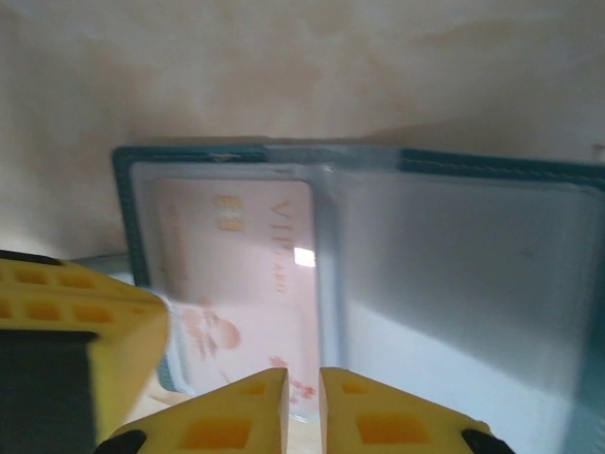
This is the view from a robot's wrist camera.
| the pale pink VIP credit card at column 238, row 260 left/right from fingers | 0.021 m left. |
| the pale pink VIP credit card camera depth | 0.134 m. |
